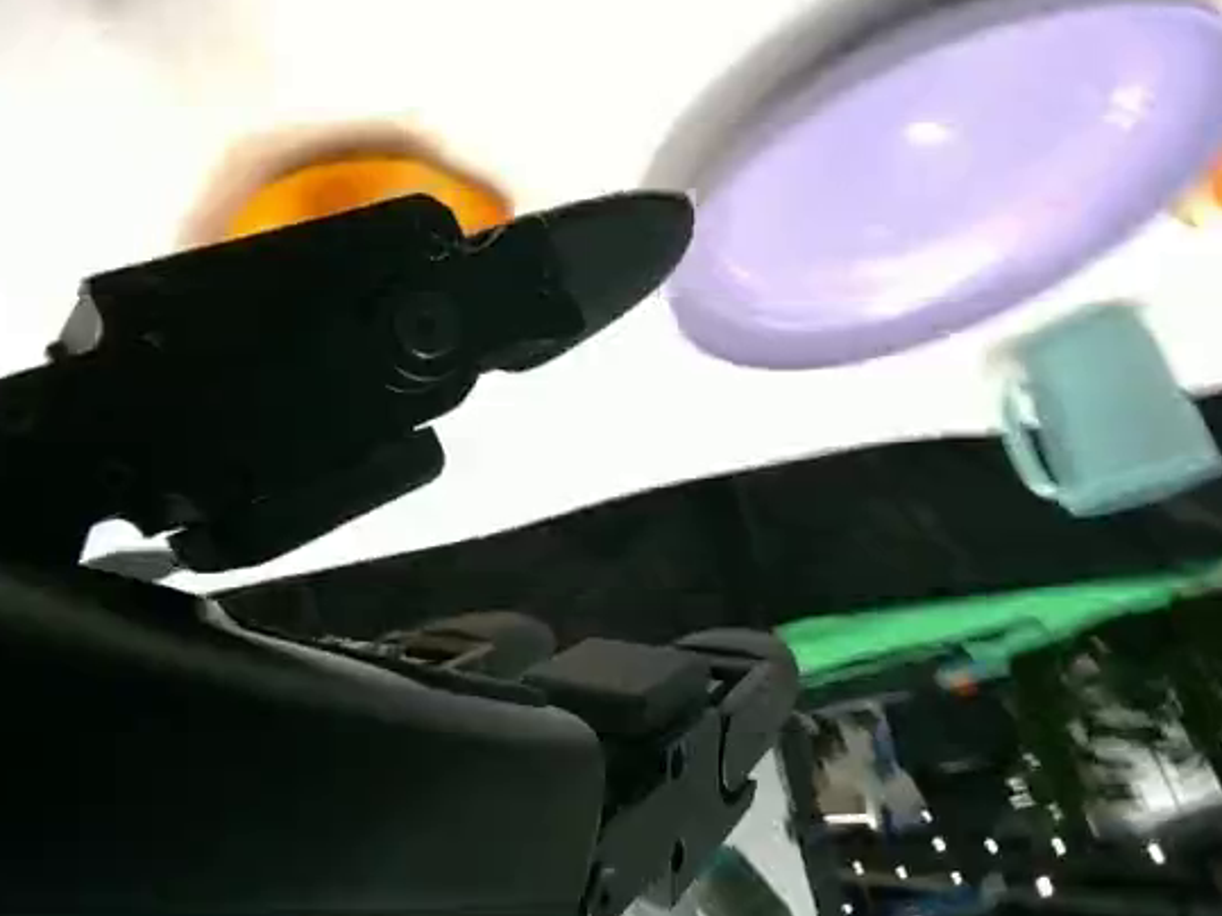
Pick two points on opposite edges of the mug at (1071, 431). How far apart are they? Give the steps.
Real span ≈ 9.3 cm
Edge pixels: (1010, 462), (1174, 380)
Span in pixels = sqrt((1174 - 1010)^2 + (462 - 380)^2) = 183 px
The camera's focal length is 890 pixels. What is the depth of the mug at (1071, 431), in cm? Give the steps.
Distance = focal length * real span / span in pixels = 890 * 9.3 / 183 = 45.2 cm
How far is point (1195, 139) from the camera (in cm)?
29.7
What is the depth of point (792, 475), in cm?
94.2
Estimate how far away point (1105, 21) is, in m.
0.245
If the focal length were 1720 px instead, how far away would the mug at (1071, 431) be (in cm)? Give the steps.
Distance = focal length * real span / span in pixels = 1720 * 9.3 / 183 = 87.4 cm
